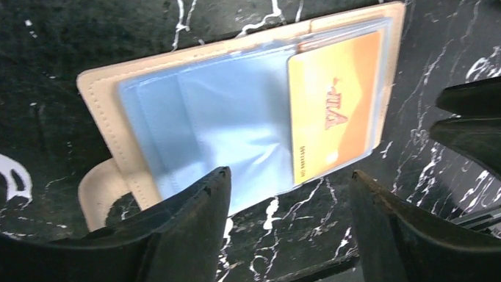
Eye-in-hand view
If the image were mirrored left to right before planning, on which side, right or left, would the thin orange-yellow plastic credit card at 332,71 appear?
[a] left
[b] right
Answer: a
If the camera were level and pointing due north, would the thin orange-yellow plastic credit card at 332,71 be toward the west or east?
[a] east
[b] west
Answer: a
